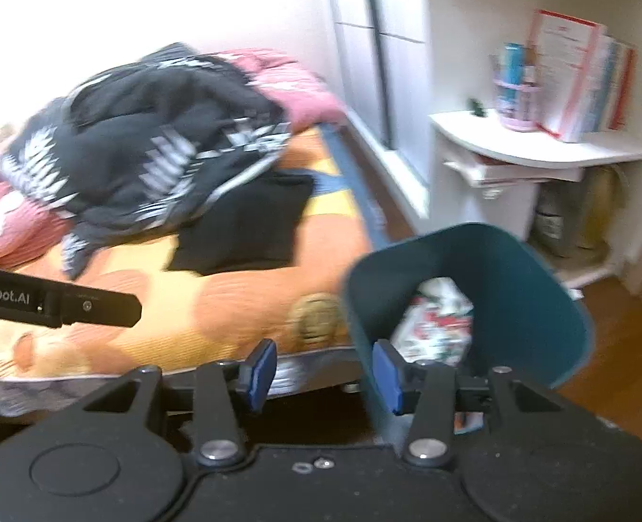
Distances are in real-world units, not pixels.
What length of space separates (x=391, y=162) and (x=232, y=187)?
825 mm

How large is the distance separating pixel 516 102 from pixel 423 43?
0.747 feet

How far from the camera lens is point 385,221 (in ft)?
3.71

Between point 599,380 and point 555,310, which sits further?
point 599,380

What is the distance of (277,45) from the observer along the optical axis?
1.47 m

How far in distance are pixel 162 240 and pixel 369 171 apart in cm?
99.2

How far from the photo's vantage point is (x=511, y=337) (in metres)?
0.41

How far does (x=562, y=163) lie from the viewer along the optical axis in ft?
1.71

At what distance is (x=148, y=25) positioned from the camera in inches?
50.13

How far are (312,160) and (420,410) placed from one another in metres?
0.63

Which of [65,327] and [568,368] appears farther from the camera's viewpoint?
[65,327]

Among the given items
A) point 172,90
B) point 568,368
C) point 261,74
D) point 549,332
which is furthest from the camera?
point 261,74

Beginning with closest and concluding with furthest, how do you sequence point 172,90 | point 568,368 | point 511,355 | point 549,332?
point 568,368
point 549,332
point 511,355
point 172,90

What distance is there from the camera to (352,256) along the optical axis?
1.541 ft

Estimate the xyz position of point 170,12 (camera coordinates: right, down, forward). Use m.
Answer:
(-0.717, -1.176, 1.258)

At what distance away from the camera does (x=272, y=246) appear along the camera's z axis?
0.48 meters

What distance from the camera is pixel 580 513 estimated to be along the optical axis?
3.1 cm

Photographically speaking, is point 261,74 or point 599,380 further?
point 261,74

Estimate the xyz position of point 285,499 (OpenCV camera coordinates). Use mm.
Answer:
(-6, 36, 45)

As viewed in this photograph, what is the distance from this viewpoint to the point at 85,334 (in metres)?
0.45

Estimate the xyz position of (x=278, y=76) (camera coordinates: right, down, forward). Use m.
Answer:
(-0.140, -0.606, 1.049)

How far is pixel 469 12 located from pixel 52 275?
100.6 centimetres

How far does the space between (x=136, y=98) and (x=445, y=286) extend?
0.62 m
